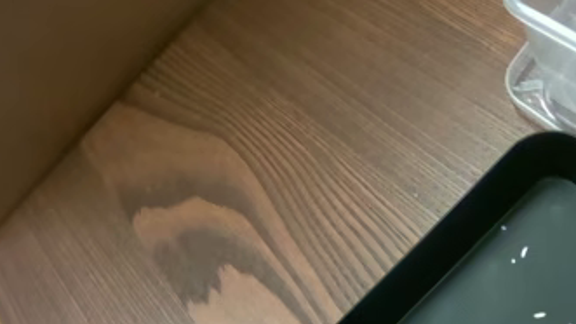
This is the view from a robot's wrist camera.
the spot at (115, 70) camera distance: 52.1 cm.
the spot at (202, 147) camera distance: 45.8 cm.
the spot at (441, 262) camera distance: 30.7 cm.
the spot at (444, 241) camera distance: 30.0 cm.
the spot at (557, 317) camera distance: 27.6 cm.
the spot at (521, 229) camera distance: 30.5 cm.
